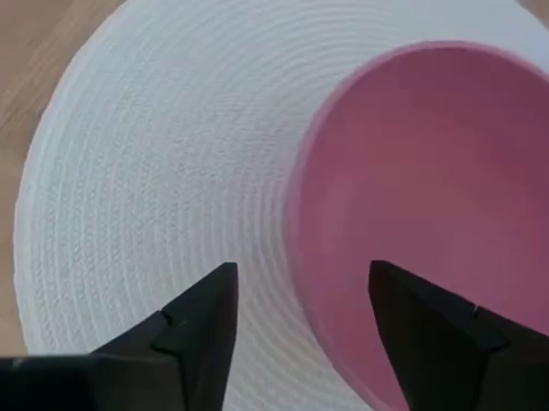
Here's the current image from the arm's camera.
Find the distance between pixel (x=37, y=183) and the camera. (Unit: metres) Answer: 0.161
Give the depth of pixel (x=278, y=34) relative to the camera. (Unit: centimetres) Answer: 20.1
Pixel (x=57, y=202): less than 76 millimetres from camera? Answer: no
